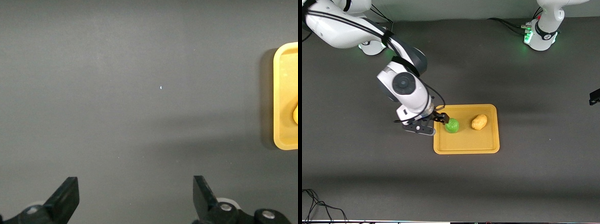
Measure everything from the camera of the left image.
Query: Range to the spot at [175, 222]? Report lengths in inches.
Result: 22.0 inches
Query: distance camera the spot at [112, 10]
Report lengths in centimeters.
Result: 46.4 centimeters
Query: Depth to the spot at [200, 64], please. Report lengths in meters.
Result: 0.486 meters
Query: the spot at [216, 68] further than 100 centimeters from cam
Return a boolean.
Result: False
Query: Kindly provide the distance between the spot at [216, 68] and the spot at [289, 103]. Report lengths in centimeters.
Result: 20.9 centimeters
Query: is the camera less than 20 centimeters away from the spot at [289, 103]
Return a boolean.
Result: False
